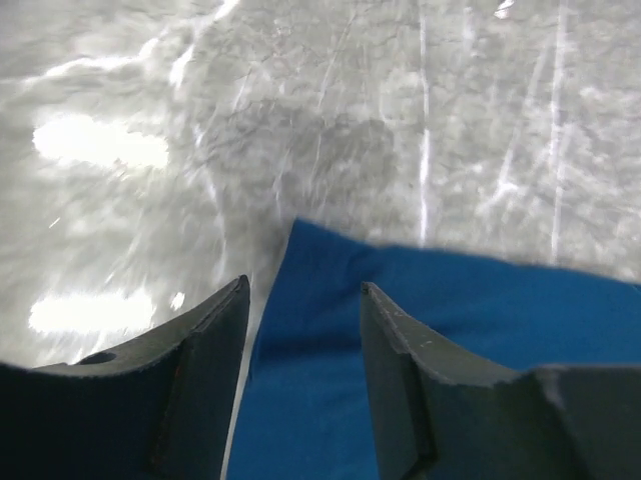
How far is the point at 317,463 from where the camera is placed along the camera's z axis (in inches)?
10.07

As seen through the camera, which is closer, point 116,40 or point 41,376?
point 41,376

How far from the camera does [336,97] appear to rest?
0.700ft

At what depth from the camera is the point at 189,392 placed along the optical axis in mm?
84

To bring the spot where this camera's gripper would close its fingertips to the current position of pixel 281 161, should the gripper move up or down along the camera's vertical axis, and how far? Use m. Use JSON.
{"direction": "up", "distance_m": 0.062}

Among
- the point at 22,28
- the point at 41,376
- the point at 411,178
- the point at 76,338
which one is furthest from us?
the point at 411,178

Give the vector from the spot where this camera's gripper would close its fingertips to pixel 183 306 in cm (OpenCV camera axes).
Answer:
(-6.8, 1.7, 6.4)

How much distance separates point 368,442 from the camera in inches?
10.35

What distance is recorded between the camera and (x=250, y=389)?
0.232 metres

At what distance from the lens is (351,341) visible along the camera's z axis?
241mm

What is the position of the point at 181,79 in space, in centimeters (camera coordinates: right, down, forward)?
(-6.7, -8.0, 19.0)

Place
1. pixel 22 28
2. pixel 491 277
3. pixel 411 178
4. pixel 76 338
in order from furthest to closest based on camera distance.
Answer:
pixel 491 277
pixel 411 178
pixel 76 338
pixel 22 28

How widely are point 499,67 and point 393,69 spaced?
7.2 centimetres

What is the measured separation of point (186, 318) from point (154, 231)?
113 millimetres

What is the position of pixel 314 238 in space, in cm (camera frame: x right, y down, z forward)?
(-0.2, -0.2, 22.4)

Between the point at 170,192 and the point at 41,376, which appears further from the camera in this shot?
the point at 170,192

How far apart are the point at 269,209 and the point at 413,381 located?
0.521 ft

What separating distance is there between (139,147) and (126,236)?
1.78 inches

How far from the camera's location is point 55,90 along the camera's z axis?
17.6 centimetres

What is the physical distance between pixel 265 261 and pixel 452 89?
15.0 centimetres

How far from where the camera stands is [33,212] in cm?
18.4

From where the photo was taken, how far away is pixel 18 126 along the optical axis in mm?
175

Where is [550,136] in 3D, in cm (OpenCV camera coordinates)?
(15.5, -7.1, 26.0)

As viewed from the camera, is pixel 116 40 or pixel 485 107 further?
pixel 485 107

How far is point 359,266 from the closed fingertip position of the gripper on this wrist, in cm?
8.9

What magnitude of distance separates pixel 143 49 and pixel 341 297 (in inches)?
6.44

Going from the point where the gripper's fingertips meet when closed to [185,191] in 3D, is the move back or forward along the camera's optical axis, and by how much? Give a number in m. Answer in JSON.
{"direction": "forward", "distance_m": 0.052}
